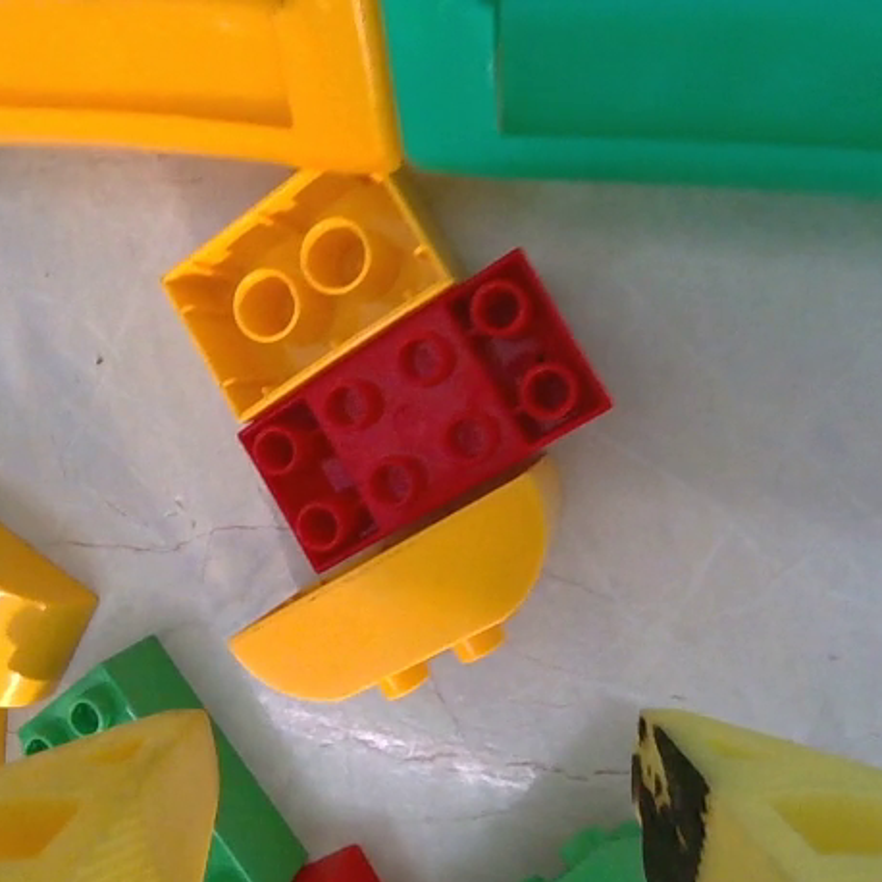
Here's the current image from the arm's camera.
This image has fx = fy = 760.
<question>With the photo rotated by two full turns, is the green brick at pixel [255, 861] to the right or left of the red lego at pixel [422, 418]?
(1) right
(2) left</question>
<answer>2</answer>
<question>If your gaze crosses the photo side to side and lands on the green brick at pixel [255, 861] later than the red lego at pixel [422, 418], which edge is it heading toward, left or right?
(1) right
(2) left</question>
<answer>2</answer>
